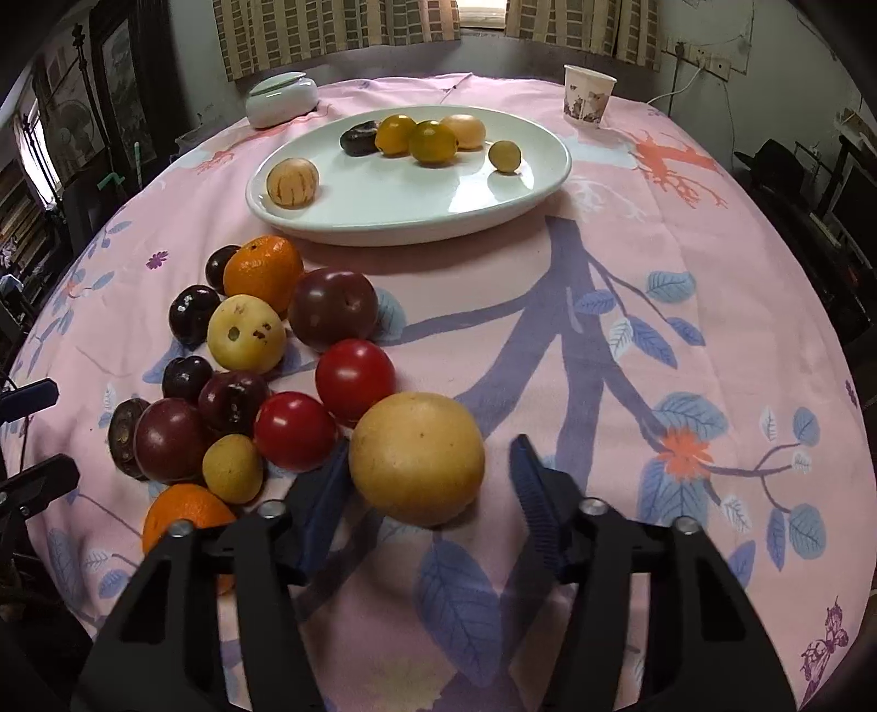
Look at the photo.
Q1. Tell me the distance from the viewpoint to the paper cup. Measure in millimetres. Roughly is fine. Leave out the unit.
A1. 292

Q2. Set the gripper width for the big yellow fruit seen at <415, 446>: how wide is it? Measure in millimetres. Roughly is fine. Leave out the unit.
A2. 43

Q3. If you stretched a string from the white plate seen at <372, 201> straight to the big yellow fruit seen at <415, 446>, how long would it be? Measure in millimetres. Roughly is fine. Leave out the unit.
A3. 193

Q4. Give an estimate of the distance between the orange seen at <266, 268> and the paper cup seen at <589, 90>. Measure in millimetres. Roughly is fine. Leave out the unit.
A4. 433

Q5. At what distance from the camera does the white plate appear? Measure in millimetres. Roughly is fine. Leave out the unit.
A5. 224

